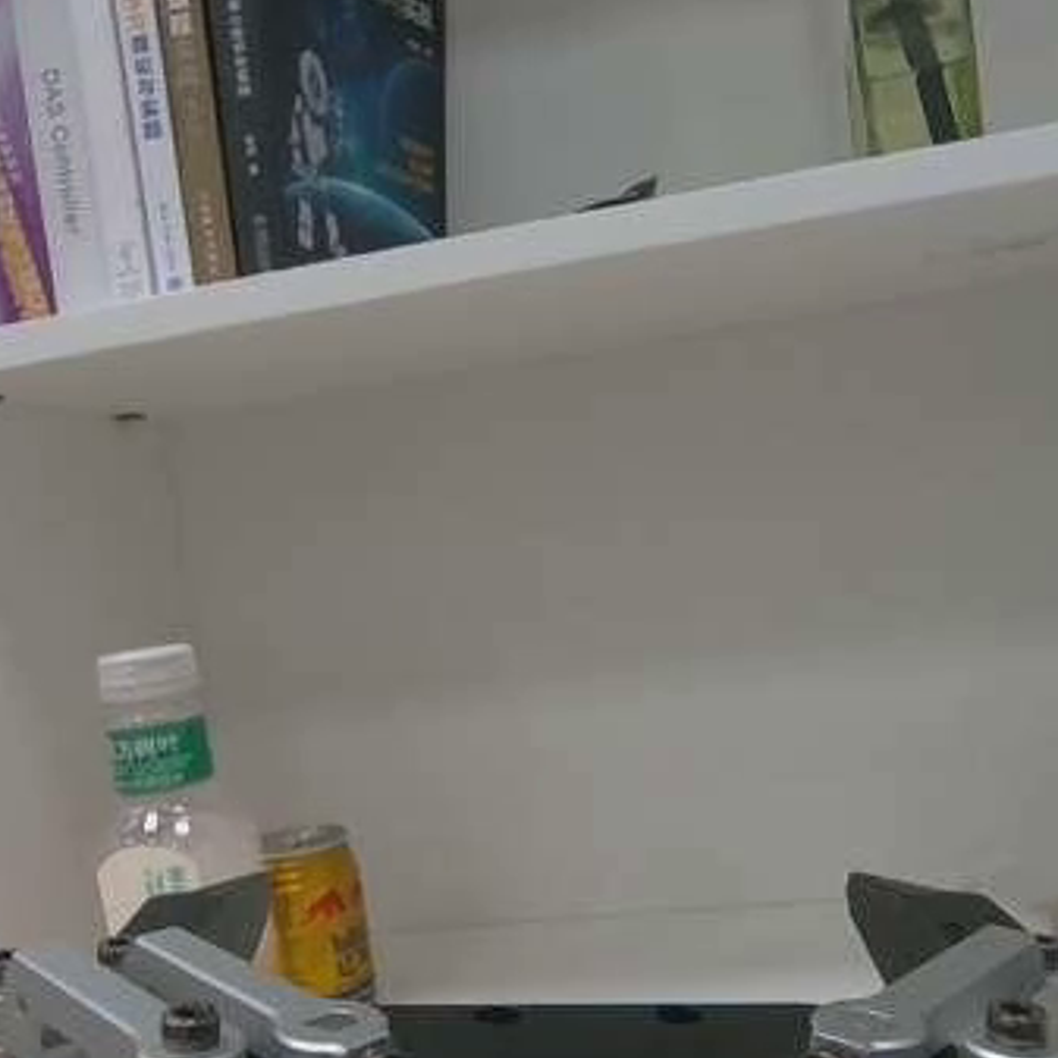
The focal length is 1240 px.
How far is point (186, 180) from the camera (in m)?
0.539
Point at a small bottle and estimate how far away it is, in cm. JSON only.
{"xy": [915, 70], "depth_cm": 51.1}
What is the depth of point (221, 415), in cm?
73.6
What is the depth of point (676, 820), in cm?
70.8
